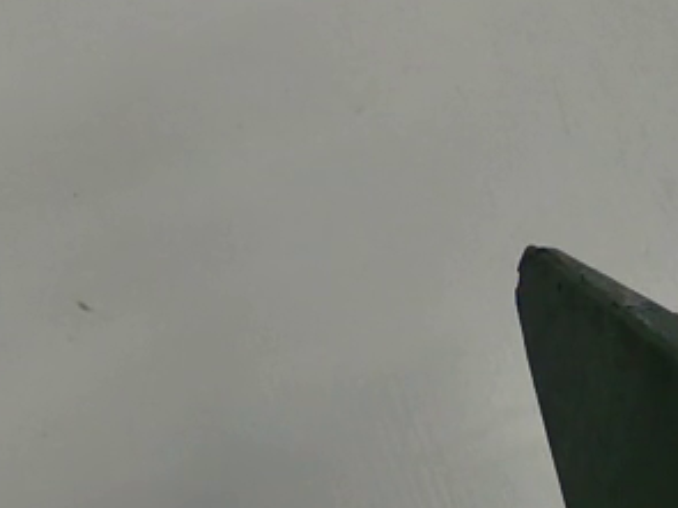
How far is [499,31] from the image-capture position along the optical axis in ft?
1.173

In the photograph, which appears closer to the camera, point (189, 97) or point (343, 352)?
point (343, 352)

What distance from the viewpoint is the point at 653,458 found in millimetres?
104

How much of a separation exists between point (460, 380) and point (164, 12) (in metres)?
0.196

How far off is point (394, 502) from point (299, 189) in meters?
0.119

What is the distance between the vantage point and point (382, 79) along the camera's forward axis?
35.9 cm

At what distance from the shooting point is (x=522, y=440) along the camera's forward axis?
0.324 meters

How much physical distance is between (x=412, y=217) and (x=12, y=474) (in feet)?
0.593

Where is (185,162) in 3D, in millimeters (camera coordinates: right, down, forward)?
(-63, -37, 362)

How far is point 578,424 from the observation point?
127 mm

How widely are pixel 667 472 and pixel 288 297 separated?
250mm

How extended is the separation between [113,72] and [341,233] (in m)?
0.122

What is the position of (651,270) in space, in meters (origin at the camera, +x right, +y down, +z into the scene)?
(0.110, 0.005, 0.331)

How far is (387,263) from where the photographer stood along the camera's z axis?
343 mm

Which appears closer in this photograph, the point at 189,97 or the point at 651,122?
the point at 651,122

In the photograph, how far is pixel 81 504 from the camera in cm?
33.7

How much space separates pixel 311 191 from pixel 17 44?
0.152 metres

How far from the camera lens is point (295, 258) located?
0.348 meters

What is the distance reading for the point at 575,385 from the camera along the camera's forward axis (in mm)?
128

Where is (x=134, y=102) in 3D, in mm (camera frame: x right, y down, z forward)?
(-86, -64, 371)
